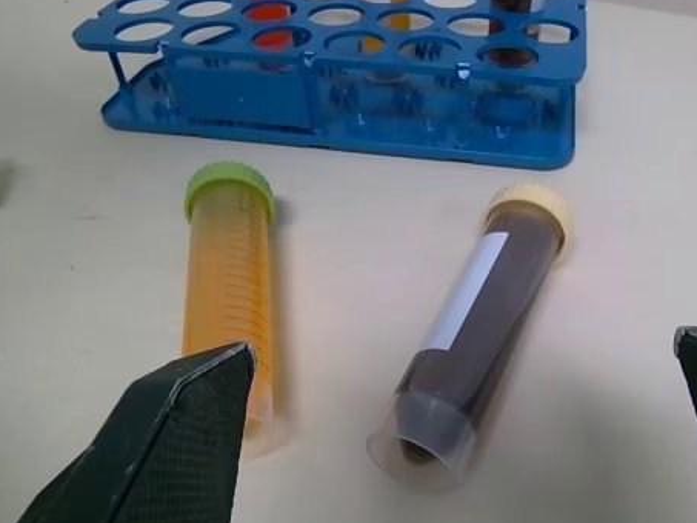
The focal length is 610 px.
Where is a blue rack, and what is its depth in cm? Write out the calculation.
Pixel: (311, 77)
Edges: (75, 40), (582, 73)
Apparent span = sqrt((582 - 75)**2 + (73 - 40)**2) = 508 px
Physical span ~ 23.6 cm
Distance from the camera = focal length * physical span / apparent span = 610 * 23.6 / 508 = 28.3 cm
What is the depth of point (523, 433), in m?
0.182
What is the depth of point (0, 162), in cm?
29.0
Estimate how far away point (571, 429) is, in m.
0.181
